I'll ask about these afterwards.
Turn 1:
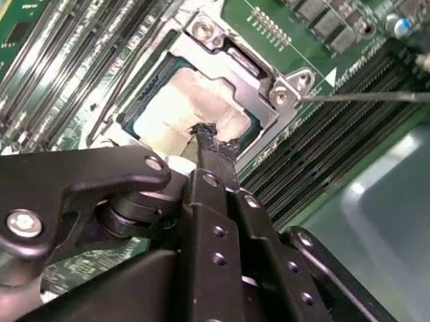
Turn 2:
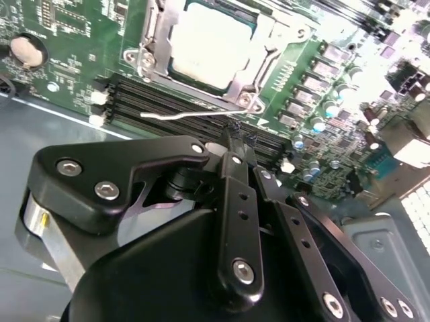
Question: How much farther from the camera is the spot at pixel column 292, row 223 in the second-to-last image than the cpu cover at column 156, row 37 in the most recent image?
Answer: 5.7 centimetres

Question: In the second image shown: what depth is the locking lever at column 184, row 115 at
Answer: 20.2 centimetres

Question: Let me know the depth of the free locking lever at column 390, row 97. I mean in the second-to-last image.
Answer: 14.5 centimetres

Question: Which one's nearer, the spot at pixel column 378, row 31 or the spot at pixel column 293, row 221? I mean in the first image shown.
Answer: the spot at pixel column 378, row 31

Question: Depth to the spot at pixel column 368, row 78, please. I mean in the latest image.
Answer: 17.0 centimetres

